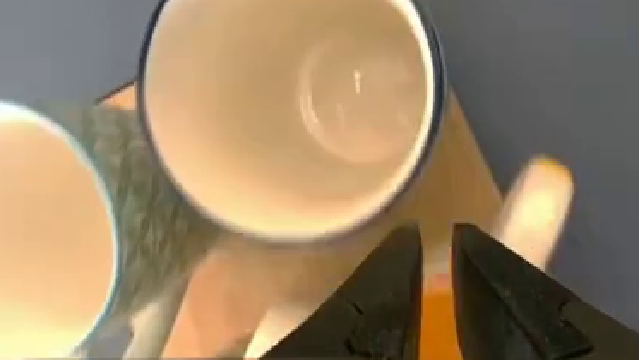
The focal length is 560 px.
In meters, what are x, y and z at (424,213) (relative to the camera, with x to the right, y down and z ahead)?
(0.046, 0.015, 0.242)

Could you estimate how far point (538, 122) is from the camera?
263mm

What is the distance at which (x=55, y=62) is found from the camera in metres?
0.338

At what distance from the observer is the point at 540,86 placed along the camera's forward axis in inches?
10.29

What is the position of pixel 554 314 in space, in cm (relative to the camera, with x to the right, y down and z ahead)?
(2.9, 1.7, 6.6)

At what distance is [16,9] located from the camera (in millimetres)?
342

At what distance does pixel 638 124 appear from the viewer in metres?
0.250

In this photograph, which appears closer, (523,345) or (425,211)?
(523,345)

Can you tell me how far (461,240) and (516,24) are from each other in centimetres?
20.1

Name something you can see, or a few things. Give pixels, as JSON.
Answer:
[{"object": "blue-rimmed mug", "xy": [290, 84]}]

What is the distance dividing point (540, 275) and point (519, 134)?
0.669ft

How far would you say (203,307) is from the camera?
0.917 ft

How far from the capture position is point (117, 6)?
32.2cm

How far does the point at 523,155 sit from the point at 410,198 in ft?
0.226

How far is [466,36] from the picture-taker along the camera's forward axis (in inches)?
10.56

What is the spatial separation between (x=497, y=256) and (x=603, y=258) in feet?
0.695

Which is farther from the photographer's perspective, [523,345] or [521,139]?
[521,139]

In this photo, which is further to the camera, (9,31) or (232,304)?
(9,31)
